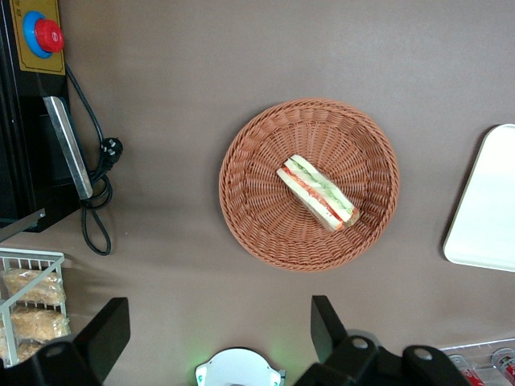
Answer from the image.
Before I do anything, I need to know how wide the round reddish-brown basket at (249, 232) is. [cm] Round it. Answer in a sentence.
Edge to edge, the round reddish-brown basket at (249, 232) spans 29 centimeters.

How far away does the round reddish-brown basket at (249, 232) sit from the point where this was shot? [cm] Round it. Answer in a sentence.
In camera coordinates, the round reddish-brown basket at (249, 232) has a depth of 55 centimeters.

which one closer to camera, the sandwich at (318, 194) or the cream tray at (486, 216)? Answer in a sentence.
Out of the sandwich at (318, 194) and the cream tray at (486, 216), closest to the camera is the sandwich.

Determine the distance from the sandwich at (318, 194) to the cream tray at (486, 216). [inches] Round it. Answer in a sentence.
The distance separating the sandwich at (318, 194) and the cream tray at (486, 216) is roughly 14 inches.

